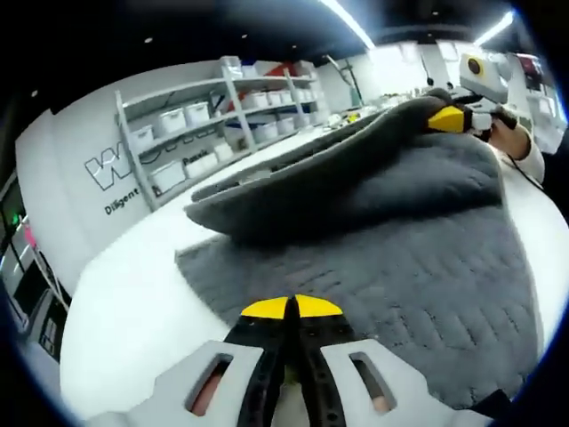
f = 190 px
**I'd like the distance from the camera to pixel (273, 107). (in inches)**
107.5 inches

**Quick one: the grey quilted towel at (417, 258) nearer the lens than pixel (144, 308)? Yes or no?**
yes

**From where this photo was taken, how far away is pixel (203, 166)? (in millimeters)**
2229 millimeters

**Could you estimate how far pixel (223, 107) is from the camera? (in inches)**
105.2 inches

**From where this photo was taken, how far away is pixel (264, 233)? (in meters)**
0.182 meters

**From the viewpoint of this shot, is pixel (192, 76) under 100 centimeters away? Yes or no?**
no

